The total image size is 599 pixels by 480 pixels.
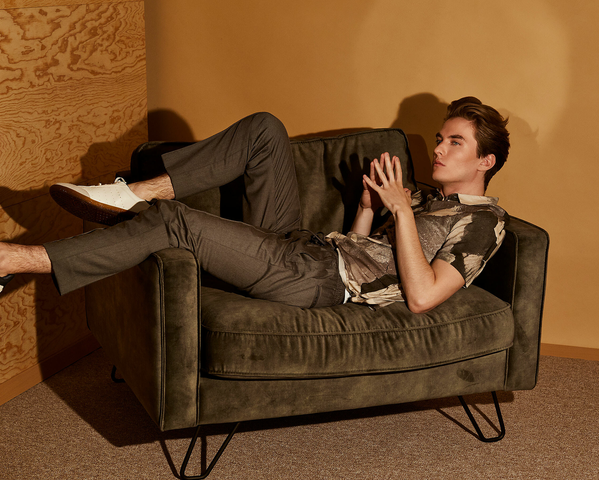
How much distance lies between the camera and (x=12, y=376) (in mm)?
2319

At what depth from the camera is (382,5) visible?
2688mm

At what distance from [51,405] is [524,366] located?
5.21 ft

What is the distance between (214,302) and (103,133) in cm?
119

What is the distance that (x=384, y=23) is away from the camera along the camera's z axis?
8.88 feet

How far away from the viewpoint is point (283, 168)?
6.97ft

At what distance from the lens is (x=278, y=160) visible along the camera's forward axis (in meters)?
2.10

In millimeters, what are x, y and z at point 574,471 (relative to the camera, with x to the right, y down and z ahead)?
(824, 693, 1998)

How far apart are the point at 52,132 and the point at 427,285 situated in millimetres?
1472

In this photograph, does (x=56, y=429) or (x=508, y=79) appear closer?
(x=56, y=429)

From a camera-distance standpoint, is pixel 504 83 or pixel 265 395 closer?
pixel 265 395

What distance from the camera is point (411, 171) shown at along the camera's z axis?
2457 mm

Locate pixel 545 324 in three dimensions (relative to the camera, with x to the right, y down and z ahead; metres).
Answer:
(1.06, 0.36, 2.87)

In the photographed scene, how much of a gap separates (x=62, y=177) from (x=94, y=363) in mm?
752

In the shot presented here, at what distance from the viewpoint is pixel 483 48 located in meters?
2.65

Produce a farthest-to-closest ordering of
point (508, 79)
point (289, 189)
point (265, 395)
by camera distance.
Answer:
point (508, 79) → point (289, 189) → point (265, 395)

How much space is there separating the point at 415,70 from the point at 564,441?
1.52 m

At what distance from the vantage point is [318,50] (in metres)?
2.80

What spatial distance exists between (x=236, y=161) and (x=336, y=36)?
100cm

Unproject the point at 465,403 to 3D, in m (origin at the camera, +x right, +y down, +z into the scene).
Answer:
(0.57, 0.56, 2.27)

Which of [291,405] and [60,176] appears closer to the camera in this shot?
[291,405]

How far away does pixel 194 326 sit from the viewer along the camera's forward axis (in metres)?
1.71

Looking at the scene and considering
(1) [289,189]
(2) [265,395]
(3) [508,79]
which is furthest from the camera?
(3) [508,79]
